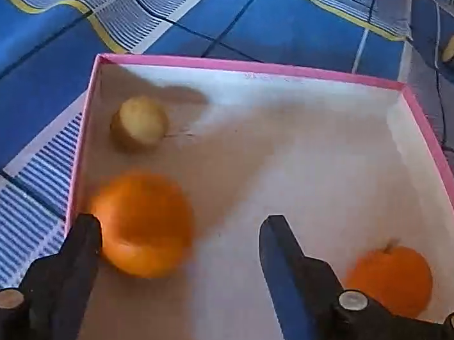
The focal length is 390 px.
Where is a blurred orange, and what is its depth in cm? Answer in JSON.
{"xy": [144, 225], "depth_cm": 13.7}
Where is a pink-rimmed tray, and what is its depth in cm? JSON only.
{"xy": [448, 180], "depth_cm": 17.3}
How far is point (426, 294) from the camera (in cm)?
12.5
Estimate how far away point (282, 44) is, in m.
0.271
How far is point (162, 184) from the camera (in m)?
0.150
